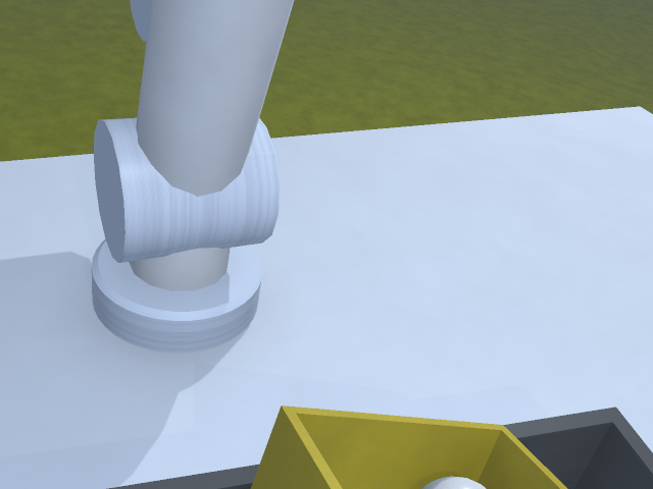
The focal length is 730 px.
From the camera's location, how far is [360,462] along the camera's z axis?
30.8 centimetres

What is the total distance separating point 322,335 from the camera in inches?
19.87

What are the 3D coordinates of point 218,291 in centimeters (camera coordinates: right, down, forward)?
(-6.9, 3.0, 47.0)

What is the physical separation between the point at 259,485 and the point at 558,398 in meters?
0.273

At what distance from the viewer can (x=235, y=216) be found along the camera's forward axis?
1.421 ft

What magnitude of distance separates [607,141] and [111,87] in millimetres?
1782

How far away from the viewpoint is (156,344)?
45.8 centimetres

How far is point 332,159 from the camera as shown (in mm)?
711

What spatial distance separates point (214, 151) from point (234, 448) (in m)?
0.168

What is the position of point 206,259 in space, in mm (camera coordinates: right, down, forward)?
(-75, 9, 458)

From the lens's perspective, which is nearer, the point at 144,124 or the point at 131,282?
the point at 144,124

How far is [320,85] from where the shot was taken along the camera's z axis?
2.569 m

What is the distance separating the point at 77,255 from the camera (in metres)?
0.531

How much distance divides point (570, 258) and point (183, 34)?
16.74 inches

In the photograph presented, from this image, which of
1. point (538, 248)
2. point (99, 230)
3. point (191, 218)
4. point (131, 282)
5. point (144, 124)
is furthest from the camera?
point (538, 248)

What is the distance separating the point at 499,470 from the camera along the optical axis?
1.088 feet

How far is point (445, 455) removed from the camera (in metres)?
0.327

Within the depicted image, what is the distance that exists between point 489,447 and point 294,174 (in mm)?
388

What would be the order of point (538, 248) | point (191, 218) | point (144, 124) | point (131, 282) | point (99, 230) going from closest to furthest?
point (144, 124)
point (191, 218)
point (131, 282)
point (99, 230)
point (538, 248)

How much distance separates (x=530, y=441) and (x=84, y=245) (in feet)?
1.135

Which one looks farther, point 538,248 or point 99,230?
point 538,248

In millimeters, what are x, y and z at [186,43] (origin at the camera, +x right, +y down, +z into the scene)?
(-65, -93, 338)

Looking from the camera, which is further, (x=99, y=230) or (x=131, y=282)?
(x=99, y=230)
